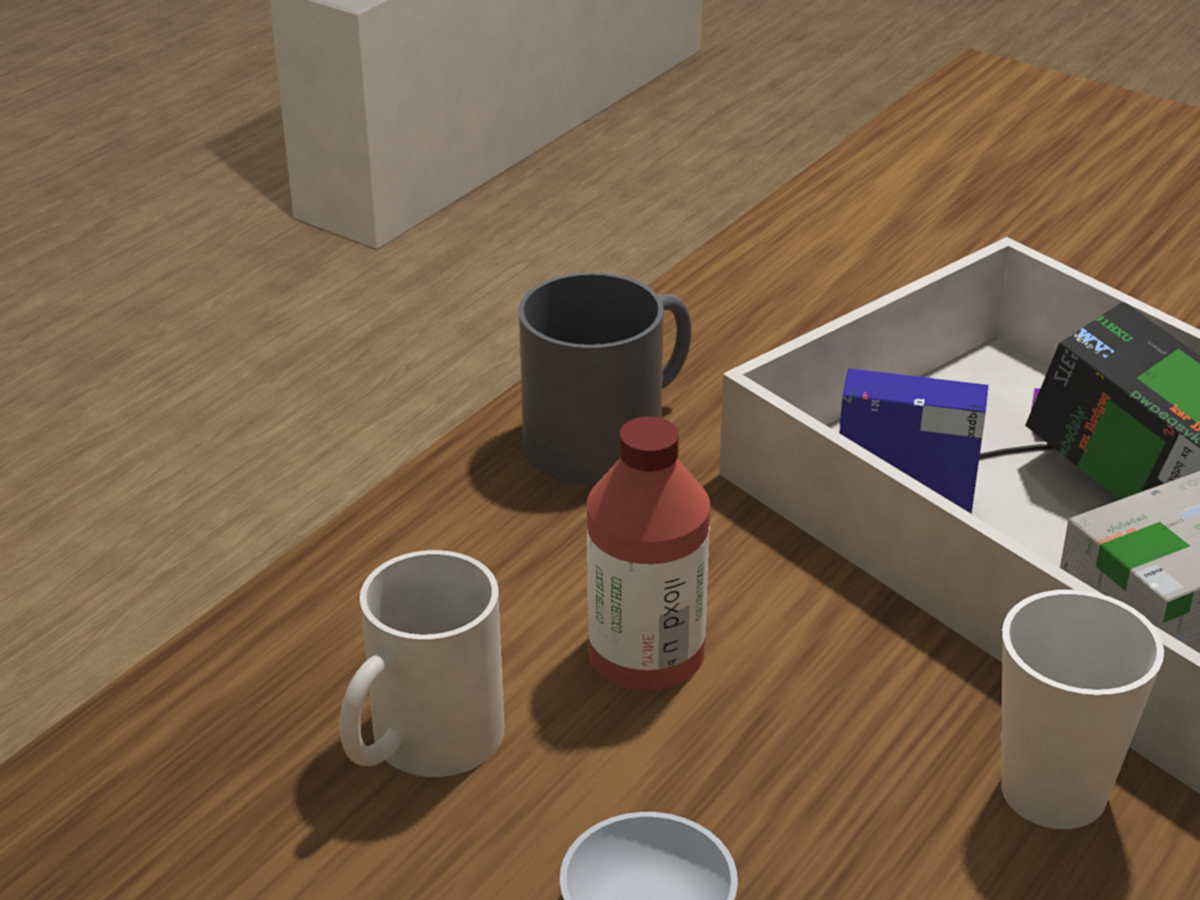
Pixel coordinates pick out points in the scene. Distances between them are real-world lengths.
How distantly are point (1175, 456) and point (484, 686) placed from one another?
16.86 inches

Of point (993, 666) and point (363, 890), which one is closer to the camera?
point (363, 890)

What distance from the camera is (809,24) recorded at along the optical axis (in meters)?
3.495

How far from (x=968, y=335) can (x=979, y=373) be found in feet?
0.099

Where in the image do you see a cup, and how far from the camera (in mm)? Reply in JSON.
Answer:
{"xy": [1067, 724], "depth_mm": 887}

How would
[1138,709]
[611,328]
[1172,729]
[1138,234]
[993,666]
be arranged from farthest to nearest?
[1138,234]
[611,328]
[993,666]
[1172,729]
[1138,709]

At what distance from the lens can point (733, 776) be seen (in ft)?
3.178

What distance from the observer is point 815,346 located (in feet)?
3.849

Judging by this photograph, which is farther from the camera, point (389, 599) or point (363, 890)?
point (389, 599)

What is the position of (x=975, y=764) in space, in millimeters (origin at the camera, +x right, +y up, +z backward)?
(194, -162, -975)

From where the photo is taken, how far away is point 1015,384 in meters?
1.257

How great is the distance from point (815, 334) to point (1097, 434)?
0.180 meters

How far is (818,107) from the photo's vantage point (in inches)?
126.27

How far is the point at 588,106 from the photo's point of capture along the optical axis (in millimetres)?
3153

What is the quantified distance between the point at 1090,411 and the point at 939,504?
5.87 inches

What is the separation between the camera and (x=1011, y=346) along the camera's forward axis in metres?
1.296

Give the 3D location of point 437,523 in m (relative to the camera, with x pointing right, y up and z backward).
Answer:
(-0.098, -0.044, -1.142)

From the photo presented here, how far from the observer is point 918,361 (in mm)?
1257

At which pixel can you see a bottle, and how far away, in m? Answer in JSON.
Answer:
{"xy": [647, 563], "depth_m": 0.970}
